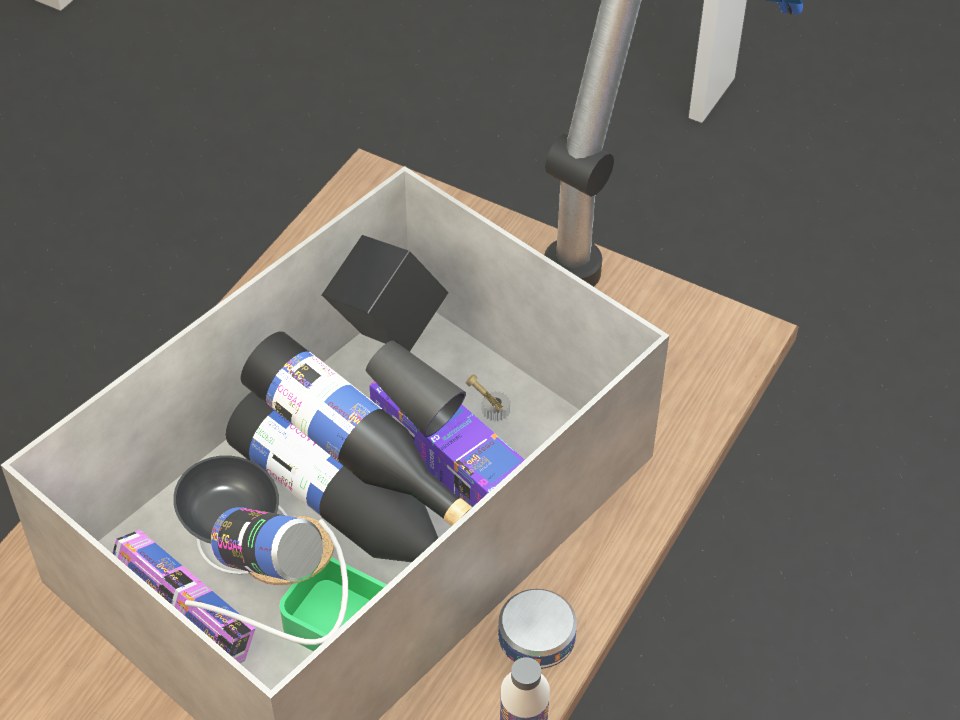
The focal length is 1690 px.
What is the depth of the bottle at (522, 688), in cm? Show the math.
Real span ≈ 4.8 cm
Opposite edges: (501, 688), (549, 688)
Span in pixels = 549 - 501 = 48 px
Depth = focal length * real span / span in pixels = 1690 * 4.8 / 48 = 169.0 cm
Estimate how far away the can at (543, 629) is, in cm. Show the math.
Real span ≈ 8.4 cm
Opposite edges: (499, 618), (575, 637)
Span in pixels = sqrt((575 - 499)^2 + (637 - 618)^2) = 78 px
Depth = focal length * real span / span in pixels = 1690 * 8.4 / 78 = 182.0 cm
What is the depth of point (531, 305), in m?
2.00
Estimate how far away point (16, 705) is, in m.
1.80
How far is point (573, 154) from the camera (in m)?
2.04
